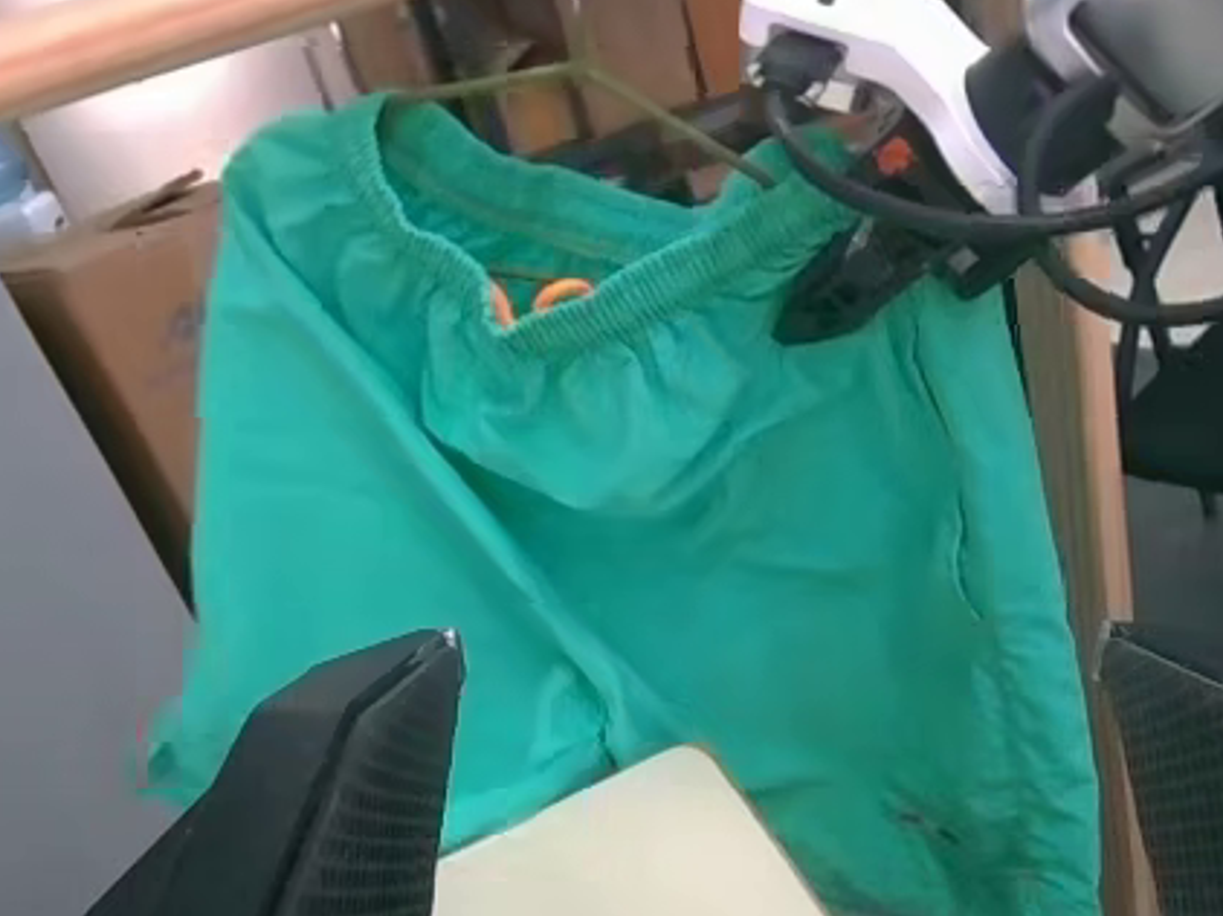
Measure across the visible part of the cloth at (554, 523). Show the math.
Real span ≈ 32.6 cm
Opposite edges: (200, 479), (1057, 587)
Span in pixels = √((1057 - 200)² + (587 - 479)²) = 864 px
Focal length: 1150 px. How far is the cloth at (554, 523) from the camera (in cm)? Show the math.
Distance = focal length × real span / span in pixels = 1150 × 32.6 / 864 = 43.4 cm
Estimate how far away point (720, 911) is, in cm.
38.5
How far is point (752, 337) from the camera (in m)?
0.418
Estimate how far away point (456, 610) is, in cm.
46.3
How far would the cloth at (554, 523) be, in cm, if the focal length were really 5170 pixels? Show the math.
Distance = focal length × real span / span in pixels = 5170 × 32.6 / 864 = 195.1 cm
